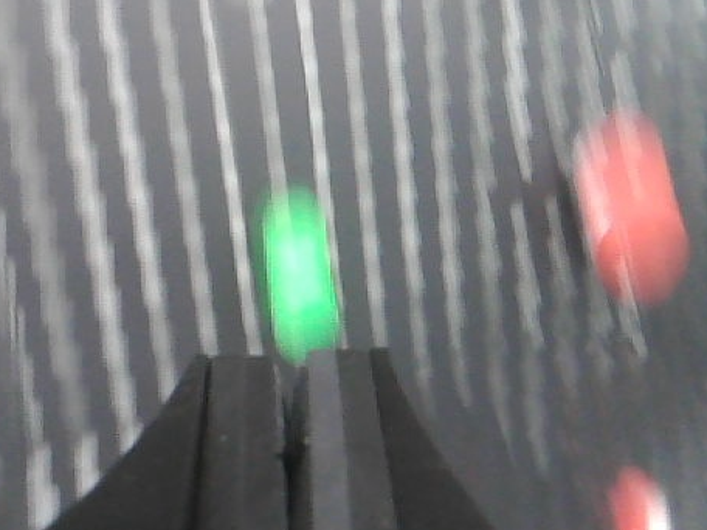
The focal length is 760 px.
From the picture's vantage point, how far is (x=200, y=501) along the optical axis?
82 mm

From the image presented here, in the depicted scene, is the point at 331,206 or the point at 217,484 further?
the point at 331,206

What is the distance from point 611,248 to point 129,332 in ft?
0.599

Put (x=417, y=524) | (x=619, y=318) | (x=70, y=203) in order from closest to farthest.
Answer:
(x=417, y=524) → (x=70, y=203) → (x=619, y=318)

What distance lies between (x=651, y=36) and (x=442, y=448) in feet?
0.572

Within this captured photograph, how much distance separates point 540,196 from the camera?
0.291 meters

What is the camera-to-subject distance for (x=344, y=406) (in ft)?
0.324

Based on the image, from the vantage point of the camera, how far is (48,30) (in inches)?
8.61

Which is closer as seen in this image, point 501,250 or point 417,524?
point 417,524

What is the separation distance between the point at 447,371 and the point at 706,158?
13.4 cm

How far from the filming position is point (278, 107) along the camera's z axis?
9.76 inches

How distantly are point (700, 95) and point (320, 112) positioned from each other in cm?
15.5

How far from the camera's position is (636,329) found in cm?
31.9

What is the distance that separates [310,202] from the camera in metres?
0.259

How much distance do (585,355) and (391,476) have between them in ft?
0.797

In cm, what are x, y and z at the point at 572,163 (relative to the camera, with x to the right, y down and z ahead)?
(8.2, -3.8, 29.3)

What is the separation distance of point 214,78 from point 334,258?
2.92 inches

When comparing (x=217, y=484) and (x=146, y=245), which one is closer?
(x=217, y=484)

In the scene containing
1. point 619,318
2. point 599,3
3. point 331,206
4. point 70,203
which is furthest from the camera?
point 619,318

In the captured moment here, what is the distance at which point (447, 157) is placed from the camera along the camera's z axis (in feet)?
0.900

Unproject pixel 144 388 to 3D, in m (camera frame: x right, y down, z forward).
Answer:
(-0.069, 0.041, 0.252)

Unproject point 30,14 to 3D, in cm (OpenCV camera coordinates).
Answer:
(-9.6, -7.4, 21.6)

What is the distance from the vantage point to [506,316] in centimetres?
29.7
